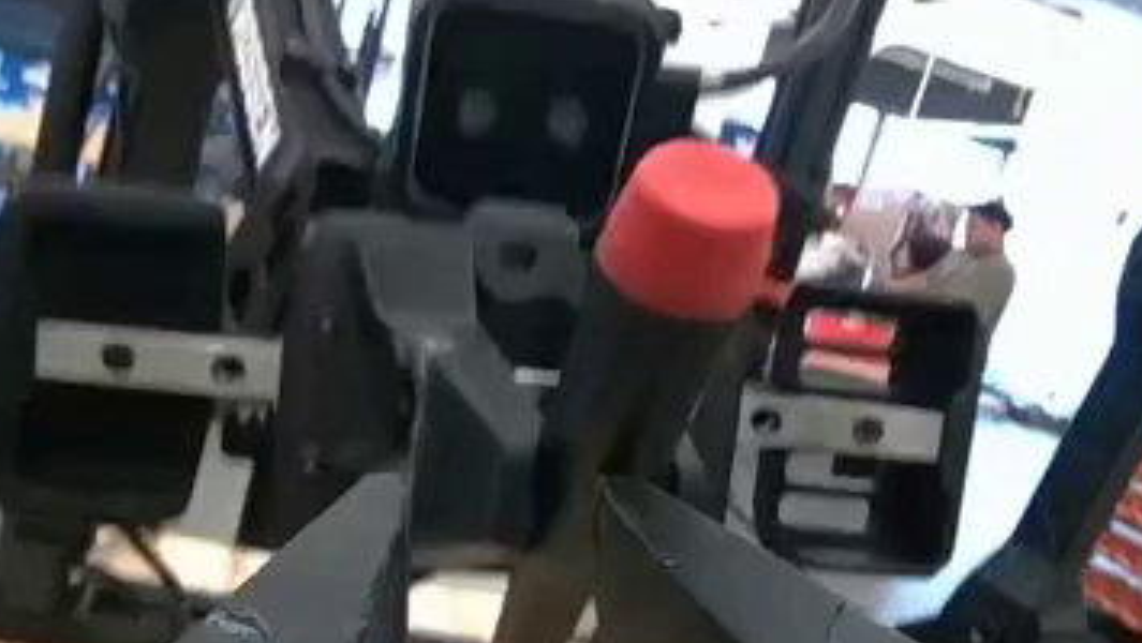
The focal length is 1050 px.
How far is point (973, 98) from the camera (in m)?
4.55
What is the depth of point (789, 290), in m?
0.21
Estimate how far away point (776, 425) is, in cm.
20.2
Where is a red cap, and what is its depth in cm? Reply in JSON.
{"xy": [686, 236], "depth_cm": 8.7}
